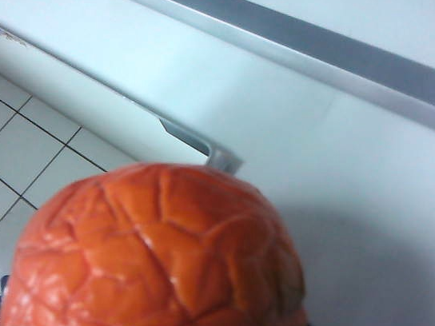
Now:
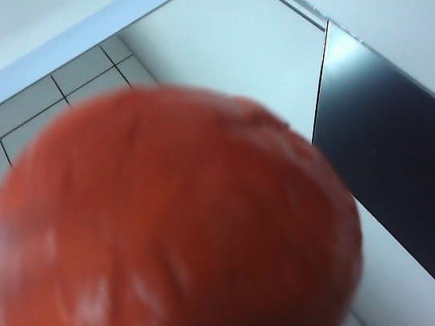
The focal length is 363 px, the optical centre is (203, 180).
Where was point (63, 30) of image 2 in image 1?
out of view
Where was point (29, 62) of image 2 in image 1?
out of view
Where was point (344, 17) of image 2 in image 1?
[9, 16]
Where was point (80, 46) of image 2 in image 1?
out of view
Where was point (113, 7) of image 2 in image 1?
out of view
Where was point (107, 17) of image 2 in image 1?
out of view
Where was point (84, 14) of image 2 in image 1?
out of view
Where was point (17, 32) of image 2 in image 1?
out of view
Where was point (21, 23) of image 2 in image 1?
out of view
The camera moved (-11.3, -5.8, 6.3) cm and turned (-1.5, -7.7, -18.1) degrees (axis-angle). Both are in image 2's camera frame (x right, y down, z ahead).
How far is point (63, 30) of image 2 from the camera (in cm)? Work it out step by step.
Match in image 1: out of view, so can't triangulate
Depth by eye ≈ 19.6 cm
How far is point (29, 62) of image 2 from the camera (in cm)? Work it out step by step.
Match in image 1: out of view, so can't triangulate
Depth by eye ≈ 18.8 cm
